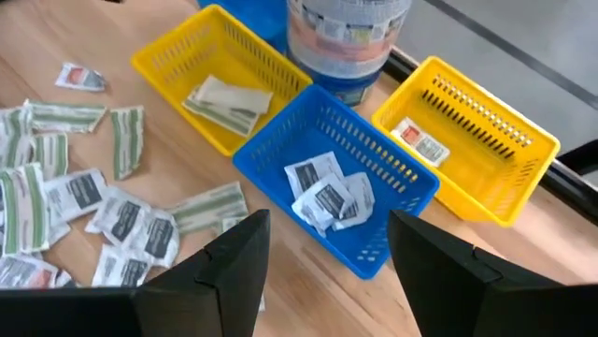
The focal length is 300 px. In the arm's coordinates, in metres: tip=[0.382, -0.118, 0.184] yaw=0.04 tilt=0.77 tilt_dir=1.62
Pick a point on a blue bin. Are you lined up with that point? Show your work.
Blue bin: pixel (316, 126)
Going straight down, the gripper lands at: (317, 269)
Error right in the image ≈ 0.000 m
Error up in the image ≈ 0.148 m
Image right, in the arm's axes = (cos(yaw), sin(yaw)) = (cos(0.04), sin(0.04)) = (0.999, 0.040)
Image up, in the arm's axes = (-sin(yaw), cos(yaw)) = (-0.040, 0.999)
Move = error right * image right + error up * image up = 0.000 * (0.999, 0.040) + 0.148 * (-0.040, 0.999) = (-0.006, 0.148) m
New position = tip + move = (0.382, -0.118) + (-0.006, 0.148) = (0.376, 0.030) m
Length of the move = sqrt((-0.006)^2 + 0.148^2) = 0.148 m
Lined up (within 0.02 m)? 0.148 >= 0.02, so no
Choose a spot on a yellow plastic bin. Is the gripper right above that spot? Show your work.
Yellow plastic bin: pixel (503, 149)
Going straight down, the gripper lands at: (317, 269)
Error right in the image ≈ 0.205 m
Error up in the image ≈ 0.124 m
Image right, in the arm's axes = (cos(yaw), sin(yaw)) = (cos(0.04), sin(0.04)) = (0.999, 0.040)
Image up, in the arm's axes = (-sin(yaw), cos(yaw)) = (-0.040, 0.999)
Move = error right * image right + error up * image up = 0.205 * (0.999, 0.040) + 0.124 * (-0.040, 0.999) = (0.200, 0.132) m
New position = tip + move = (0.382, -0.118) + (0.200, 0.132) = (0.582, 0.014) m
Length of the move = sqrt(0.200^2 + 0.132^2) = 0.240 m
Lined up (within 0.02 m)? 0.240 >= 0.02, so no
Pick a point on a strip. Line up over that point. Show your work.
Strip: pixel (125, 116)
Going straight down, the gripper lands at: (317, 269)
Error right in the image ≈ -0.212 m
Error up in the image ≈ 0.159 m
Image right, in the arm's axes = (cos(yaw), sin(yaw)) = (cos(0.04), sin(0.04)) = (0.999, 0.040)
Image up, in the arm's axes = (-sin(yaw), cos(yaw)) = (-0.040, 0.999)
Move = error right * image right + error up * image up = -0.212 * (0.999, 0.040) + 0.159 * (-0.040, 0.999) = (-0.218, 0.150) m
New position = tip + move = (0.382, -0.118) + (-0.218, 0.150) = (0.164, 0.032) m
Length of the move = sqrt((-0.218)^2 + 0.150^2) = 0.265 m
Lined up before moving (within 0.02 m)? 0.265 >= 0.02, so no
